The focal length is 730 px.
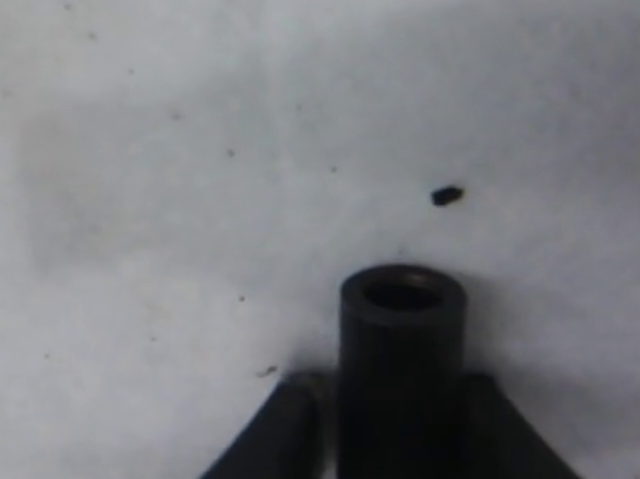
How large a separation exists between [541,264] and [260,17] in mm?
52

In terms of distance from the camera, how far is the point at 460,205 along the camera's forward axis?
0.333 ft

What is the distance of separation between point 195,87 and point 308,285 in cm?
3.3

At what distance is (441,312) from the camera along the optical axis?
3.65 inches

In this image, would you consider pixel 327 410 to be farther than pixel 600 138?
Yes

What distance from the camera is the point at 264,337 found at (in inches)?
4.52

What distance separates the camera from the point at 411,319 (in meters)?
0.09

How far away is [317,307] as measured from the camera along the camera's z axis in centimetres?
11.2

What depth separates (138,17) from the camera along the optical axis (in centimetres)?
9.5

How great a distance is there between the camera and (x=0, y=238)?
112 millimetres

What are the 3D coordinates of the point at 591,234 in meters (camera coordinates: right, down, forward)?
(0.038, -0.001, 0.101)

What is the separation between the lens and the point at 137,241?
0.361 ft

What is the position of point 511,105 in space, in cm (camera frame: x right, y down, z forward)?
(2.5, -1.8, 9.4)

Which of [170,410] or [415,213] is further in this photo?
[170,410]

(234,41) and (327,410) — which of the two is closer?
(234,41)

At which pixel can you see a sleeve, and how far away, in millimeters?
(403, 442), 97 millimeters

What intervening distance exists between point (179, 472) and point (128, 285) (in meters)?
0.04
